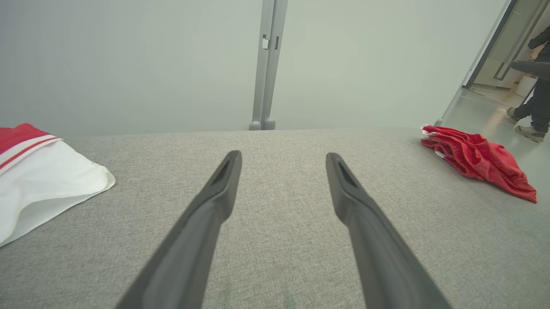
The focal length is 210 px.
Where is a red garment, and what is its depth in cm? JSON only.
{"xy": [476, 161], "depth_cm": 31.5}
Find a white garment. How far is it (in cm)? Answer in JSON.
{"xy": [43, 185], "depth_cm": 18.5}
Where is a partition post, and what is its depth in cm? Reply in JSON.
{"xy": [267, 65], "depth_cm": 61.2}
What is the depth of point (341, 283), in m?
0.166
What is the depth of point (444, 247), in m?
0.211
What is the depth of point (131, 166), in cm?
24.4
